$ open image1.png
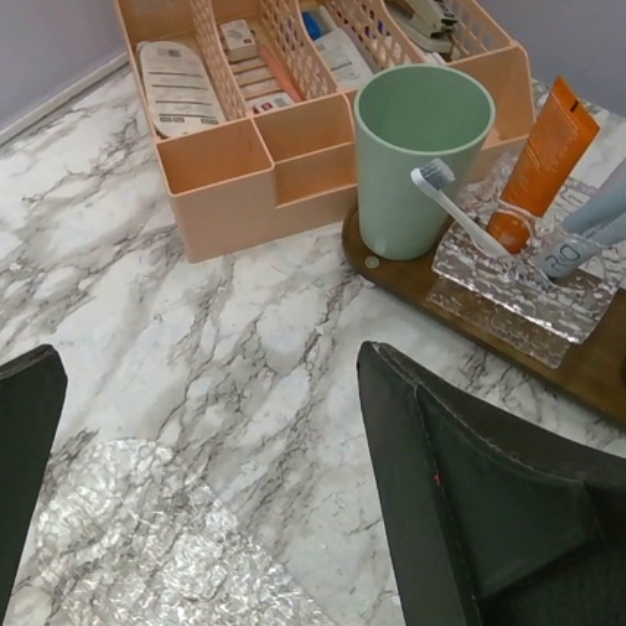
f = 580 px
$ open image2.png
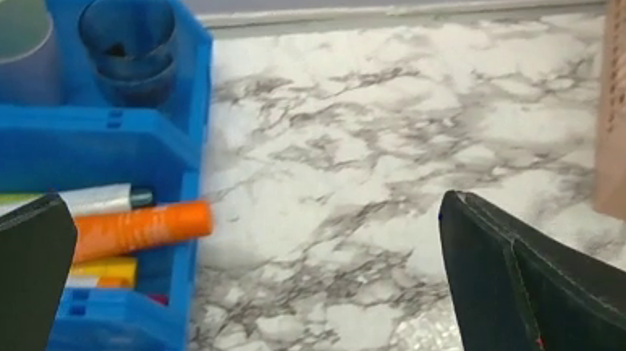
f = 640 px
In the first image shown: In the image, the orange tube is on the right.
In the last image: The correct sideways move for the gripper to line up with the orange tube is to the left.
